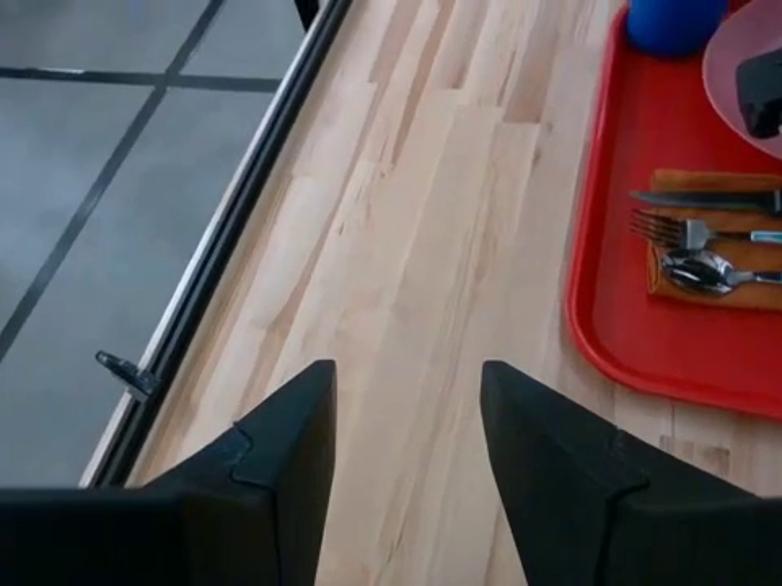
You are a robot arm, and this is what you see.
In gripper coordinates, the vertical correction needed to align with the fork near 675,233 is 4.2 centimeters down.
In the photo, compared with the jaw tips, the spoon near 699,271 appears higher.
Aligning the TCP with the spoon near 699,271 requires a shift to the right.
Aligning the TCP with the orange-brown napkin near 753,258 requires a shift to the right.
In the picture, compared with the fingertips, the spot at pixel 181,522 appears lower.
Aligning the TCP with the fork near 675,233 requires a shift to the right.
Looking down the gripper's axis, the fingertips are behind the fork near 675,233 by 32.6 centimeters.
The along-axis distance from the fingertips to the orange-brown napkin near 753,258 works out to 29.8 centimeters.
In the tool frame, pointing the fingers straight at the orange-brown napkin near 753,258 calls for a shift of 28.9 centimeters right and 5.4 centimeters down.
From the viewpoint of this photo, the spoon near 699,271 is 41.0 centimeters away.
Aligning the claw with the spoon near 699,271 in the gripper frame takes 24.8 centimeters right and 6.5 centimeters down.
